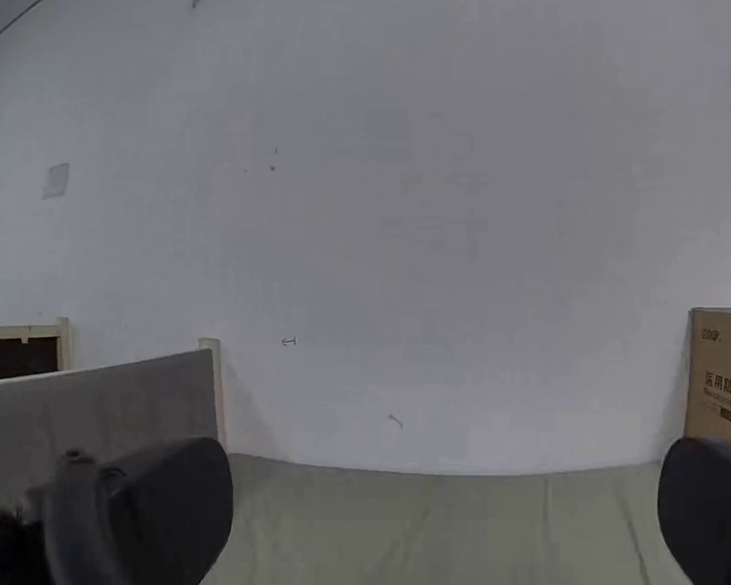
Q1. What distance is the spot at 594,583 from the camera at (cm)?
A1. Maybe 47.9 cm.

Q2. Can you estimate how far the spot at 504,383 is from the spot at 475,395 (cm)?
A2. Around 9.0 cm.

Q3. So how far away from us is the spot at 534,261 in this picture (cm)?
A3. Roughly 101.1 cm.

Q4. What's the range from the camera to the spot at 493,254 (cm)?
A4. Maybe 103.9 cm.

